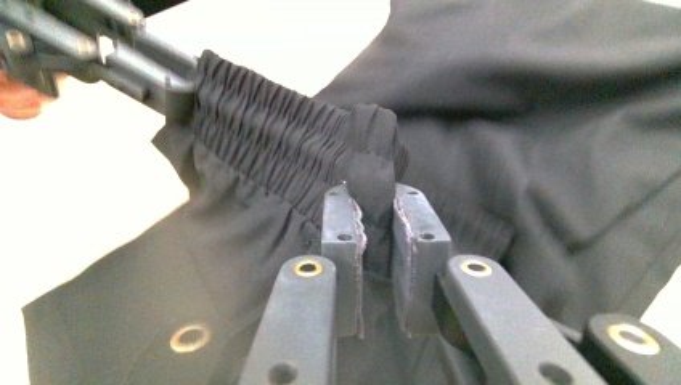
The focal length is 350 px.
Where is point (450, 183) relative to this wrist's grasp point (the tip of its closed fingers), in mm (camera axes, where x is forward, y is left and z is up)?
(89, -55, 14)

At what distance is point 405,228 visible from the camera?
0.082m

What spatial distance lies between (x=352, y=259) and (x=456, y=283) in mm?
22

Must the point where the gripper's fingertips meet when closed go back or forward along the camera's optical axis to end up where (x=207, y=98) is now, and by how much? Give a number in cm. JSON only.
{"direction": "forward", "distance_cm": 5.6}

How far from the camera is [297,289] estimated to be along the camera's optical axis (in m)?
0.065

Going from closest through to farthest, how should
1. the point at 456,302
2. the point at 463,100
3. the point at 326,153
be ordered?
the point at 456,302
the point at 326,153
the point at 463,100

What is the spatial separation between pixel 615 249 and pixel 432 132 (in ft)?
0.375

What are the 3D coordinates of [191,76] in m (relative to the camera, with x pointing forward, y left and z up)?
(0.175, 0.074, 0.059)

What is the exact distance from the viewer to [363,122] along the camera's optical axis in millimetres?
127

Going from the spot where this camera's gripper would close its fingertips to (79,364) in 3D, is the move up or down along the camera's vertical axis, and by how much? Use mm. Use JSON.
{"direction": "down", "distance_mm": 84}

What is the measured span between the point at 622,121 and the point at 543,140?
4.3 centimetres

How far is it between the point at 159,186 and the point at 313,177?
0.154m

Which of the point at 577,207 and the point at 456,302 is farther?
the point at 577,207

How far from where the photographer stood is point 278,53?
1.162 feet

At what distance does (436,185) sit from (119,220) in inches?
8.45

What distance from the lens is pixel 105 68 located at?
156 millimetres

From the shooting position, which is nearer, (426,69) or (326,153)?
(326,153)

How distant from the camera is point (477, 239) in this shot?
0.594 ft

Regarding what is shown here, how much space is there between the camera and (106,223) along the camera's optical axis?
242 millimetres

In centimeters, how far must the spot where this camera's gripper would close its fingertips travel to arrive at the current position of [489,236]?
9.7

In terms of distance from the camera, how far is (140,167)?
0.274 metres

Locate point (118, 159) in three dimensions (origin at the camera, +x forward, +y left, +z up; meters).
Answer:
(0.284, 0.181, 0.028)

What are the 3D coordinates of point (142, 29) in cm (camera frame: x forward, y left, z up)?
(17.7, 10.1, 8.4)

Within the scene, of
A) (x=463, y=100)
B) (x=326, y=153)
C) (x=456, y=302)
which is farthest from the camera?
(x=463, y=100)

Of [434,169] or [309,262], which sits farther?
[434,169]

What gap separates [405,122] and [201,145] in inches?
5.08

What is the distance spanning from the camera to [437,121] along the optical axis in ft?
0.746
